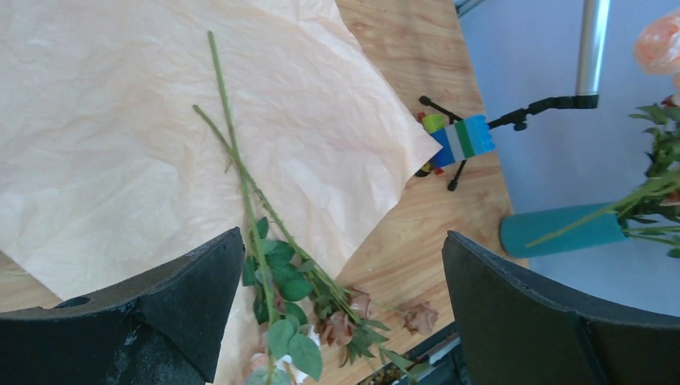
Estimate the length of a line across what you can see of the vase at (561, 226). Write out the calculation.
Physical size ≈ 8.4 cm
Endpoints: (559, 208), (565, 251)
Size in the image = sqrt((565 - 559)^2 + (251 - 208)^2) = 43 px
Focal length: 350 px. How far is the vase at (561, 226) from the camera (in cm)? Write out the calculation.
Depth = focal length * physical size / size in the image = 350 * 8.4 / 43 = 68.4 cm
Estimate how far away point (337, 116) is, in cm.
53.9
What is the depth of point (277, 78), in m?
0.49
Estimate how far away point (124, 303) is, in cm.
7.1
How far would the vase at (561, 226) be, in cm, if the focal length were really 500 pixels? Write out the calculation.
Depth = focal length * physical size / size in the image = 500 * 8.4 / 43 = 97.7 cm
